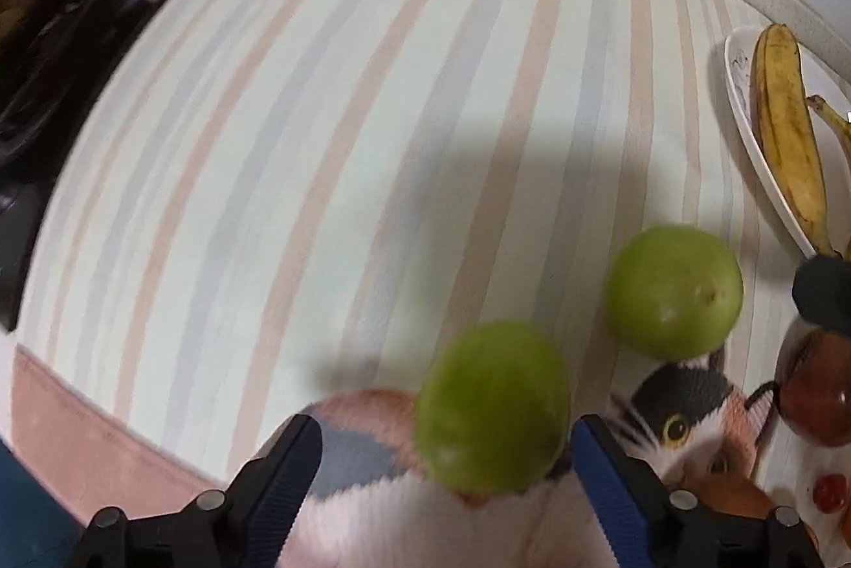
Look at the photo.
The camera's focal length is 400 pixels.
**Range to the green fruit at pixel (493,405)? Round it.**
Roughly 11 centimeters.

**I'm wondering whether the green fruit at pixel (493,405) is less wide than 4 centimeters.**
No.

